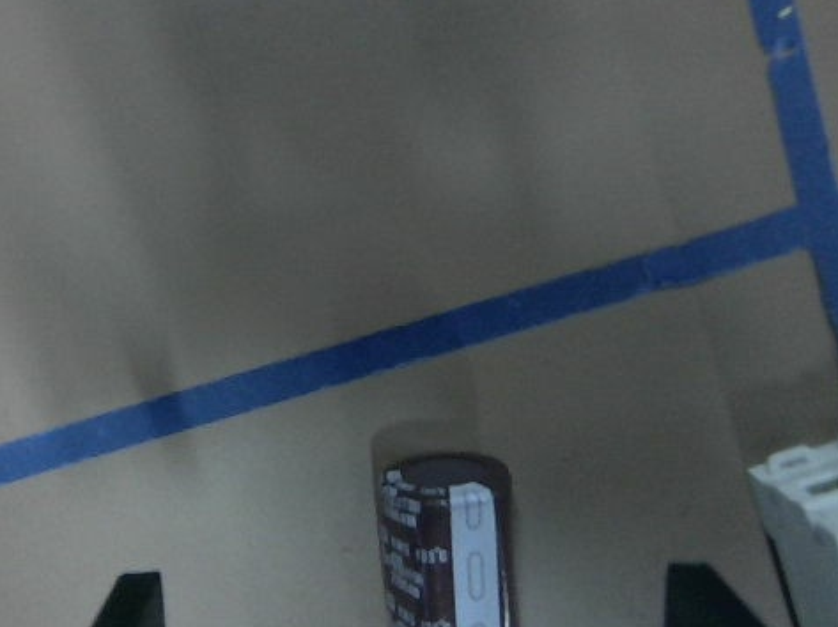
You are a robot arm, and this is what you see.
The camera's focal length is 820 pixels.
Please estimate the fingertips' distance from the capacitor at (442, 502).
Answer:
about 3 centimeters
